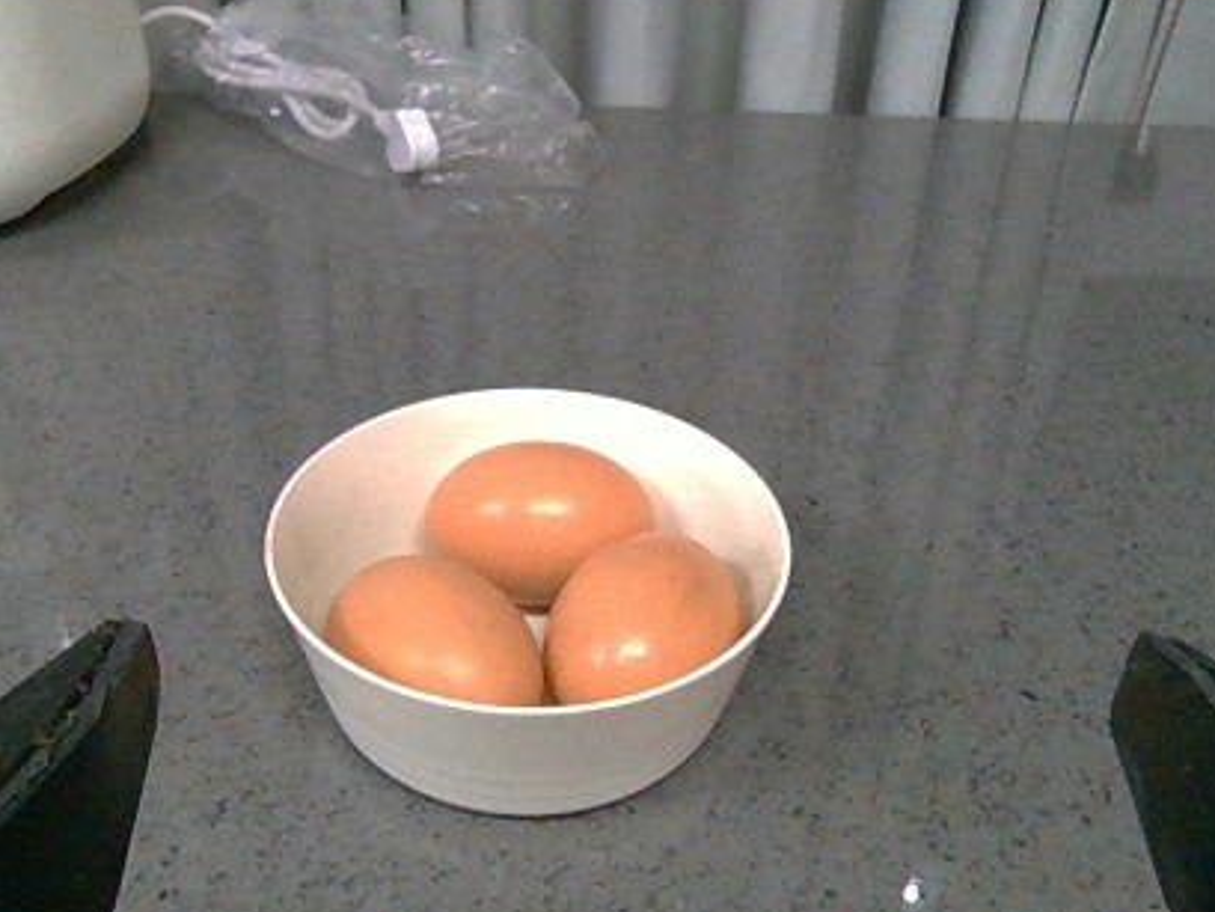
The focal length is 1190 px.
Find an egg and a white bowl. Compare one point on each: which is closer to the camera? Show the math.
Egg: at (649, 610), depth ≈ 25.2 cm
White bowl: at (352, 506), depth ≈ 29.7 cm
Compare the depths: 25.2 < 29.7
Closer: egg
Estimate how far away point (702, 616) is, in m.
0.255
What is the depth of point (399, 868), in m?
0.247
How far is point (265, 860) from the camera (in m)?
0.249
